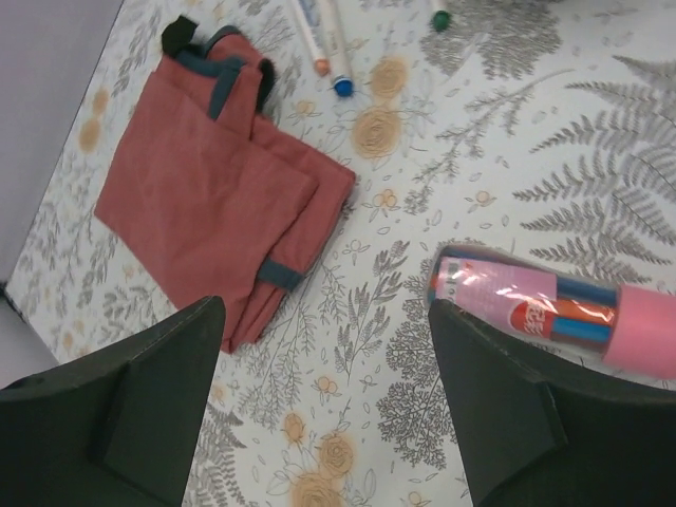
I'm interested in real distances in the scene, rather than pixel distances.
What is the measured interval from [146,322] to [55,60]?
0.330 metres

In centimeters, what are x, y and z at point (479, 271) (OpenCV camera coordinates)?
(8.4, 0.8, 23.3)

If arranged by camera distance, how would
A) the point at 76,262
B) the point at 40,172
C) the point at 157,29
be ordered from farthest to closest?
the point at 40,172 → the point at 76,262 → the point at 157,29

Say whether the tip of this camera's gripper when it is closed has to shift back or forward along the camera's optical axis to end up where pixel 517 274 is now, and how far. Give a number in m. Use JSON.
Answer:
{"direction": "forward", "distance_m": 0.077}

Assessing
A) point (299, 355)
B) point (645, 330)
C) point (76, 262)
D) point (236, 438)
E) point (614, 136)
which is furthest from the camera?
point (76, 262)

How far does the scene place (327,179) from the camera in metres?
0.305

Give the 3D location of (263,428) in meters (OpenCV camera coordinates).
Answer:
(-0.053, 0.138, 0.334)

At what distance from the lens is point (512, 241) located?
0.259m

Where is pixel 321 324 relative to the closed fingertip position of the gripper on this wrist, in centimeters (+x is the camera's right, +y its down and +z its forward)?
(-0.5, 3.3, 16.7)

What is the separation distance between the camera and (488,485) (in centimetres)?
9.7

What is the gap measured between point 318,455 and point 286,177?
0.691 ft

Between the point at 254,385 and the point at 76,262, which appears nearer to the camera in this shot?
the point at 254,385

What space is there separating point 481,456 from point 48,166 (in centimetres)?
60.3

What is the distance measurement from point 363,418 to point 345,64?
26.2 centimetres

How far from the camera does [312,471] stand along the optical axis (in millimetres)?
311

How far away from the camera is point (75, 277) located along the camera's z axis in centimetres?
46.5

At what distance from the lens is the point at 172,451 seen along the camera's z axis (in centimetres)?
10.5

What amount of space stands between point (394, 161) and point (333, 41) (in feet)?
0.349

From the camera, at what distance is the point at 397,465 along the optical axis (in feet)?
0.923

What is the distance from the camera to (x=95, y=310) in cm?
44.4

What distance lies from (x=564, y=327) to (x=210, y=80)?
331mm

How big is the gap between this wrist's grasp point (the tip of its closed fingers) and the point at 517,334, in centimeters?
12.5

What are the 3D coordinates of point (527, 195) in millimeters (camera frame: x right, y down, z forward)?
(123, -38, 257)

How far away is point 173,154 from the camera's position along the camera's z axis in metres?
0.362

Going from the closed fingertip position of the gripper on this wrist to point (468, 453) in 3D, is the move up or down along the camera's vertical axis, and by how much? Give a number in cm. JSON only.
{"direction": "down", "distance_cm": 3.5}

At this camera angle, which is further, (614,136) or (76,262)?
(76,262)

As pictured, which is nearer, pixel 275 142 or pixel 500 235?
pixel 500 235
